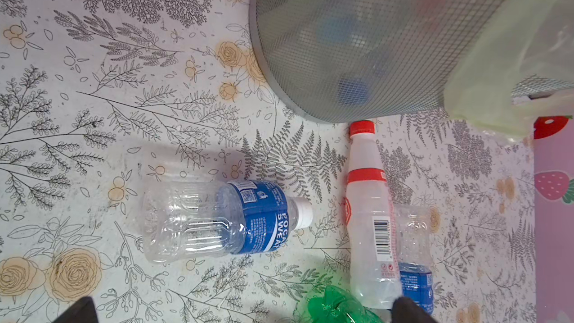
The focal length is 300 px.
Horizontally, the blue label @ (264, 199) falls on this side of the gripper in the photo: right
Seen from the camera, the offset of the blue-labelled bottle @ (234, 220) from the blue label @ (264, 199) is 2.6 cm to the left, 1.2 cm down and 2.0 cm back.
